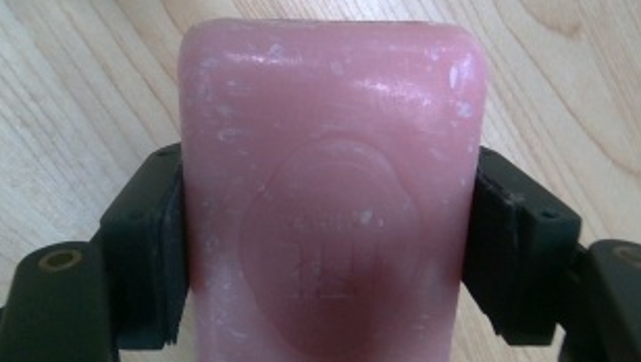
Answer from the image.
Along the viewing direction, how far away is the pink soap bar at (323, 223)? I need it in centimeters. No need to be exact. 7 centimetres.
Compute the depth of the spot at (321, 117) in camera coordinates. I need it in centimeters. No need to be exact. 7 centimetres.
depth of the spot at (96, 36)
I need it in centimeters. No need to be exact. 14 centimetres.
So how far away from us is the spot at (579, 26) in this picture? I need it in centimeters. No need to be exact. 16 centimetres.
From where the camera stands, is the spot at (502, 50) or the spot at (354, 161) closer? The spot at (354, 161).
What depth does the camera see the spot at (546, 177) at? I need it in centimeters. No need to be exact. 17 centimetres.
